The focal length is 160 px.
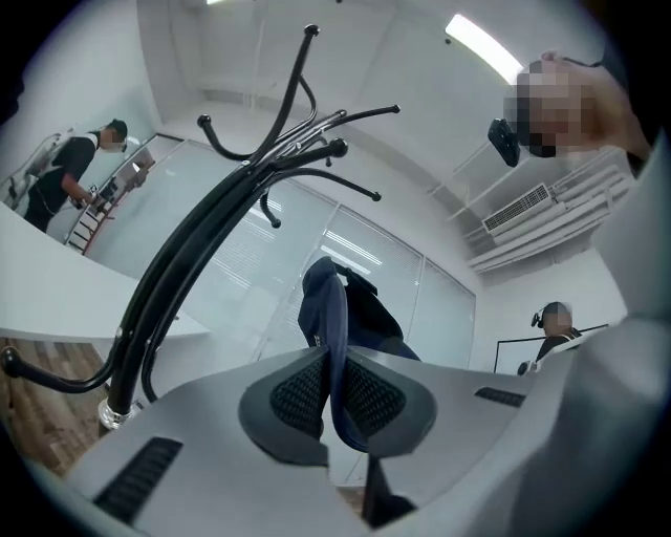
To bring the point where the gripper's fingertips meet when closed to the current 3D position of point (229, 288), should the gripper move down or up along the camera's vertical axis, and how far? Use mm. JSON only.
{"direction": "down", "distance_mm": 91}

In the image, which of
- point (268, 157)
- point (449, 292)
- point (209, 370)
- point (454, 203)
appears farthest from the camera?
point (454, 203)

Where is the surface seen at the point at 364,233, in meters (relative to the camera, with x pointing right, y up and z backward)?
(0.291, 0.334, -1.451)

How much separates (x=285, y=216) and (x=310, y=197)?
1.062 feet

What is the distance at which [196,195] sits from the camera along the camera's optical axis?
1.08 meters

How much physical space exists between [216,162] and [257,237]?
41.96 inches

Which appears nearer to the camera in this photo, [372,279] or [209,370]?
[209,370]

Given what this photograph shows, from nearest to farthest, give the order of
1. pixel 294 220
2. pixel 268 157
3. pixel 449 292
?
pixel 268 157 → pixel 294 220 → pixel 449 292

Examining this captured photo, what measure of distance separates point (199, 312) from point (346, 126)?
255.0cm

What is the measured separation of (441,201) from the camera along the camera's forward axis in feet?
6.54

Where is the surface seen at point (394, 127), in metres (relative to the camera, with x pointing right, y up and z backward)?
(0.712, 1.643, -1.400)

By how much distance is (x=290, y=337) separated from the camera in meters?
1.03

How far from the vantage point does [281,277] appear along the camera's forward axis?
1132mm

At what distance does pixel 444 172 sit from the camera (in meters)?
1.58

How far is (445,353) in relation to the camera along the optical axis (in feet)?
4.41

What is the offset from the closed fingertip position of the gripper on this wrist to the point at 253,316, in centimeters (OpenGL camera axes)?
(-56.2, -27.6, -88.9)

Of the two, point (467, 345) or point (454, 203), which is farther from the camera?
point (454, 203)

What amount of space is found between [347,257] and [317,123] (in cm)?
110.7

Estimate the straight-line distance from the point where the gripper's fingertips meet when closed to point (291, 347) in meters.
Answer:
1.08

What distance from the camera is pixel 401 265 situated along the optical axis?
4.822 feet

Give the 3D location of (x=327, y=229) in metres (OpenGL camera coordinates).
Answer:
(-0.051, 0.347, -1.356)

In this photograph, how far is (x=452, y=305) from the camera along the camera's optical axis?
1543mm

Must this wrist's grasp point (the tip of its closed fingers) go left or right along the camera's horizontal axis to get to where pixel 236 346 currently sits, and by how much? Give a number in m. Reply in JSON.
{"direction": "left", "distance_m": 0.665}

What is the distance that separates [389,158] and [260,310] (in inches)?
92.45

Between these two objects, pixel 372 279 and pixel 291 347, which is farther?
pixel 372 279

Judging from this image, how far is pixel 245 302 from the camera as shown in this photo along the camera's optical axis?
1.01 metres

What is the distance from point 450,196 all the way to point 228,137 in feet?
9.93
